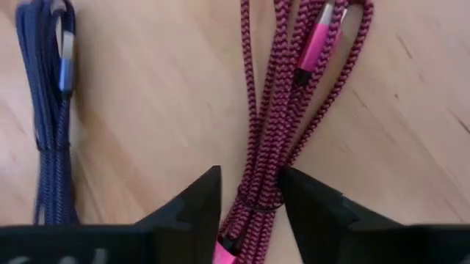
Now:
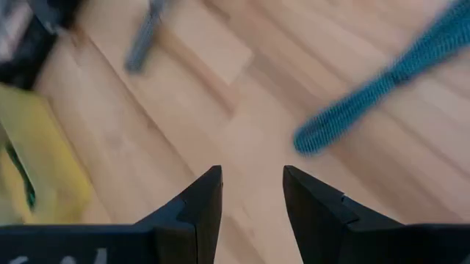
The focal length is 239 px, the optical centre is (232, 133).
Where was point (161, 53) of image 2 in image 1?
out of view
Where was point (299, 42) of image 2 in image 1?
out of view
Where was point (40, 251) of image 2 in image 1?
on the gripper
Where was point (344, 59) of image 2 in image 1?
out of view
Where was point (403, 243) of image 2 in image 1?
on the gripper
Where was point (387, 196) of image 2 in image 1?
out of view
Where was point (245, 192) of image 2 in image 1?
out of view
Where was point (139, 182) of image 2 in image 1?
out of view
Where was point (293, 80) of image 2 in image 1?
out of view
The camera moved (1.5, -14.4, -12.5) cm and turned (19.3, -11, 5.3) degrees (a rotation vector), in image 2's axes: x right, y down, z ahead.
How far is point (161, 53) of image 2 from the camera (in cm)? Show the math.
Same point in image 1: out of view, so can't triangulate
Depth ≈ 28.9 cm
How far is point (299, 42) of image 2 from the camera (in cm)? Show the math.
Same point in image 1: out of view, so can't triangulate
Depth ≈ 21.5 cm
